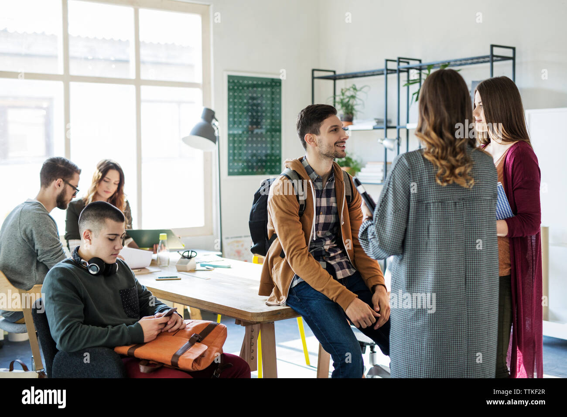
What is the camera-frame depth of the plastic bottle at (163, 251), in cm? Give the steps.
Edge pixels: (163, 233), (163, 266)
Physical size across the view ~ 21.2 cm
Size in pixels = 266 - 233 = 33 px
Focal length ~ 580 px
Distance = focal length * physical size / size in pixels = 580 * 21.2 / 33 = 372.6 cm
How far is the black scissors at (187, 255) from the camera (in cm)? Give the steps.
Edge pixels: (180, 255), (197, 253)
Physical size across the view ~ 10.3 cm
Size in pixels = sqrt((197 - 180)**2 + (255 - 253)**2) = 17 px
Distance = focal length * physical size / size in pixels = 580 * 10.3 / 17 = 351.4 cm
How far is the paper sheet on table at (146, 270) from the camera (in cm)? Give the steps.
Edge pixels: (134, 273), (160, 269)
Physical size across the view ~ 15.5 cm
Size in pixels = sqrt((160 - 134)**2 + (273 - 269)**2) = 26 px
Distance = focal length * physical size / size in pixels = 580 * 15.5 / 26 = 345.8 cm
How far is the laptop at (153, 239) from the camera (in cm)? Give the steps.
Edge pixels: (126, 230), (184, 248)
Physical size across the view ~ 39.6 cm
Size in pixels = sqrt((184 - 126)**2 + (248 - 230)**2) = 61 px
Distance = focal length * physical size / size in pixels = 580 * 39.6 / 61 = 376.5 cm
